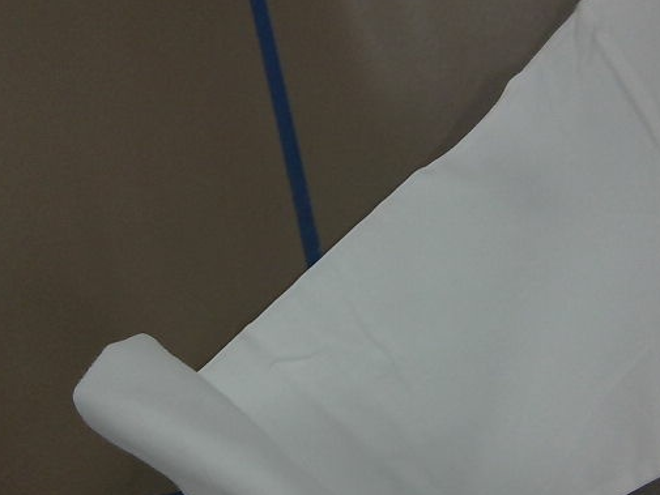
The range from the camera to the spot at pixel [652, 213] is 14 in.
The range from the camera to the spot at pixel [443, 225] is 14 in.
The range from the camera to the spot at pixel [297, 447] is 12 in.
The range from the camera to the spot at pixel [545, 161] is 15 in.
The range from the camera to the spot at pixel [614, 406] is 13 in.
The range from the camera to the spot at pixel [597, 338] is 14 in.
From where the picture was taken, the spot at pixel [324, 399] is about 13 in away.
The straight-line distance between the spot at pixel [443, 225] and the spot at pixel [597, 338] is 4 in.
